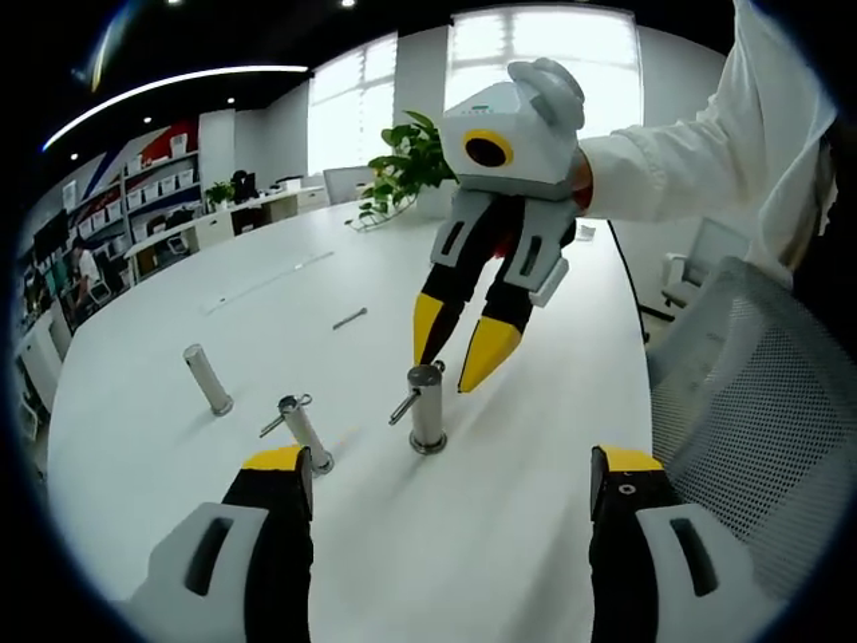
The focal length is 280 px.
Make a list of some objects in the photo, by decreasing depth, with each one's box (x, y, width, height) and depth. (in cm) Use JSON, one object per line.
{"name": "gray mesh chair", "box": [323, 166, 52, 39], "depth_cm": 146.2}
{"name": "green potted plant", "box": [345, 111, 112, 118], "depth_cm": 72.1}

